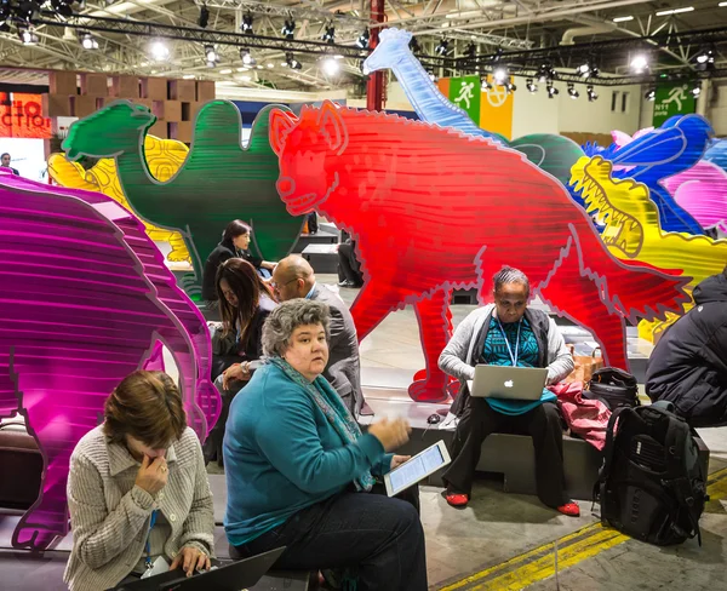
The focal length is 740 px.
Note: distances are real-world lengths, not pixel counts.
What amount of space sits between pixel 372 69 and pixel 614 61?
1684 centimetres

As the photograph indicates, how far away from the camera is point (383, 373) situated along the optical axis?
5.93 metres

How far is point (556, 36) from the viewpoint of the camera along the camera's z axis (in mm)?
19562

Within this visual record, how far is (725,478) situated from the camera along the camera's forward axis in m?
4.43

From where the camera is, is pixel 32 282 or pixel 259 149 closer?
pixel 32 282

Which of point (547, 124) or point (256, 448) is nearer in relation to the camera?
point (256, 448)

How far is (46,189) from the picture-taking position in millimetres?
2799

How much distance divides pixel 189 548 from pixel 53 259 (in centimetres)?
120

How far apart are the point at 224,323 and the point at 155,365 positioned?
0.86 m

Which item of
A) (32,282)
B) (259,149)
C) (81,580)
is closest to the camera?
(81,580)

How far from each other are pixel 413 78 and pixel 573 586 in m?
3.76

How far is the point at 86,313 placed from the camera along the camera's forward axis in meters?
2.80

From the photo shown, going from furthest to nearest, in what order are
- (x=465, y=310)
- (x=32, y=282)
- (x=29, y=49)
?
1. (x=29, y=49)
2. (x=465, y=310)
3. (x=32, y=282)

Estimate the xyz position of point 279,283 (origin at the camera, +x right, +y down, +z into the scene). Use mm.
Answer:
(-431, -59, 3811)

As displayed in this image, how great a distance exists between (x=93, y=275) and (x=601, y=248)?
11.0ft

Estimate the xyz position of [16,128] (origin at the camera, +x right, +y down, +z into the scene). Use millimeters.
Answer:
(-7179, -3446, 15383)

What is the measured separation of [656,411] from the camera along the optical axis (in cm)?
367

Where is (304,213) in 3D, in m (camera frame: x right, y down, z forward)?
(-0.44, -0.61, 5.54)

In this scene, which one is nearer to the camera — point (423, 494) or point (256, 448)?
point (256, 448)

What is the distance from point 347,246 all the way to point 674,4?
10.0 meters

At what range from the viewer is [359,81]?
84.8ft

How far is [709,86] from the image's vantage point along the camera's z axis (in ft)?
69.7

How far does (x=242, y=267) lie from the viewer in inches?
157
